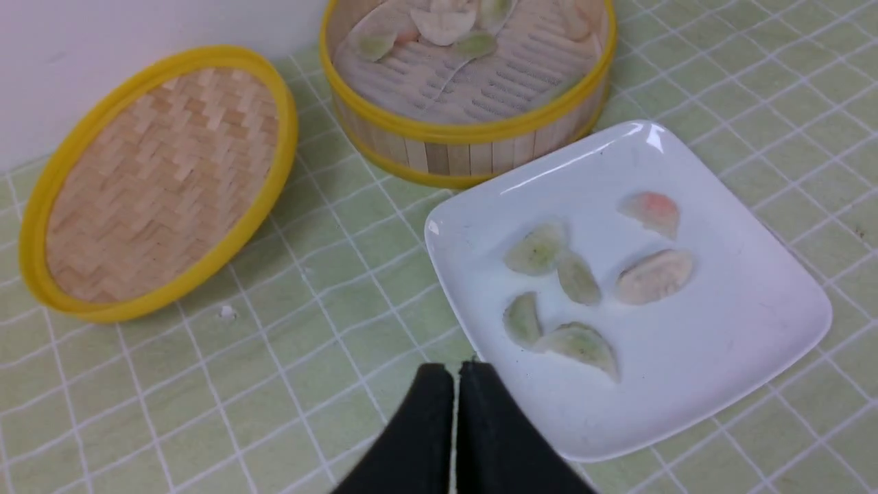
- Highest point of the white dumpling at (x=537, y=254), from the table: 27 millimetres
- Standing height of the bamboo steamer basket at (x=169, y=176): 82 millimetres
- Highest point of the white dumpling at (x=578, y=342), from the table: 19 millimetres
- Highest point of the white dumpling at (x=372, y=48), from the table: 43 millimetres
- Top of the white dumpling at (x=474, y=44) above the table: 43 millimetres
